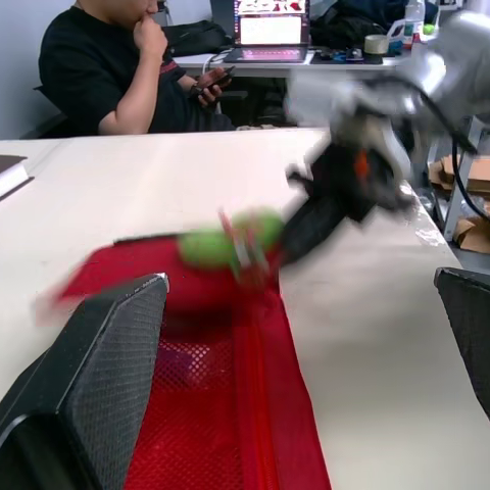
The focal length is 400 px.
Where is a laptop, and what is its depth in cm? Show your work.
Position in the image: (272, 28)
Edges: (235, 31), (308, 31)
Span in the image = 308 - 235 = 73 px
Actual span ~ 25.0 cm
Distance = focal length * actual span / span in the image = 400 * 25.0 / 73 = 137.0 cm
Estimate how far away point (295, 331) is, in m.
0.33
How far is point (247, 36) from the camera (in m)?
1.37
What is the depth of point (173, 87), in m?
1.05
